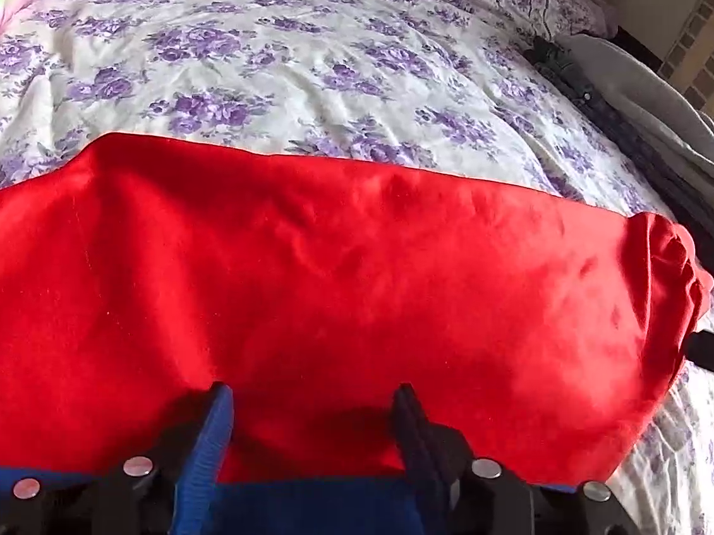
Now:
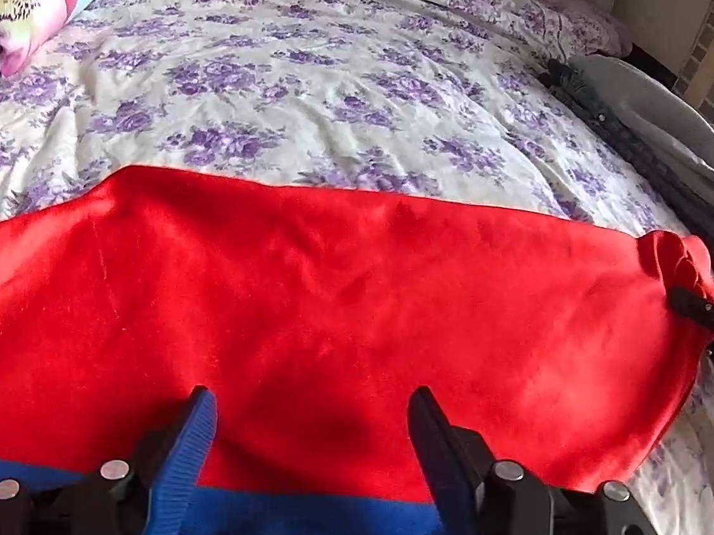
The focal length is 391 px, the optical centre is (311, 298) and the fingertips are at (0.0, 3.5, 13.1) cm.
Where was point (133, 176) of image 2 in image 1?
[113, 144]
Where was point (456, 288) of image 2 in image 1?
[452, 265]
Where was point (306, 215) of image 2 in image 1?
[298, 185]
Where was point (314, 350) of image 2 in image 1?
[311, 331]
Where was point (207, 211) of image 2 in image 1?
[194, 182]
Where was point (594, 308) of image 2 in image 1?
[587, 289]
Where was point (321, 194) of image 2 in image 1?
[314, 163]
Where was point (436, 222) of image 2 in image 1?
[431, 195]
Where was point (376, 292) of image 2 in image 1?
[371, 268]
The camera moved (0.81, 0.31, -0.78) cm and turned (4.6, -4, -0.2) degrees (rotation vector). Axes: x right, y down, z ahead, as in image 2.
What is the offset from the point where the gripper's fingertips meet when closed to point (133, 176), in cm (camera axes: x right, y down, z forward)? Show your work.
Same point in image 1: (113, 144)
Lens distortion: too large to triangulate
Depth by eye ≈ 15.7 cm
Right of the camera ≈ -8.1 cm
Down from the camera ≈ -5.5 cm
From the fingertips = (right, down, depth) - fingertips = (-8.1, -5.5, 15.7) - (0.0, 3.5, 13.1) = (-8.1, -9.0, 2.6) cm
Would the fingertips close on that exact spot? no
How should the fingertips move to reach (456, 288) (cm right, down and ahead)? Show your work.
Same point in image 1: (452, 265)
Lens distortion: small
Without the rotation = (452, 265) rotated by (-4.6, 4, 0.2) degrees = (483, 297)
Parallax in x = 483 - 456 = 27 px
Pixels from centre = 483 - 311 = 172 px
Depth = (focal length · move right - pixels from centre · move ahead) / parallax = (391 · 0.81 - 172 · (-0.78)) / 27 = (316.71 - (-134.16)) / 27 = 450.87 / 27 = 16.7 cm
Right of the camera ≈ 6.5 cm
Down from the camera ≈ -0.4 cm
From the fingertips = (right, down, depth) - fingertips = (6.5, -0.4, 16.7) - (0.0, 3.5, 13.1) = (6.5, -3.9, 3.6) cm
Would the fingertips close on that exact spot? no
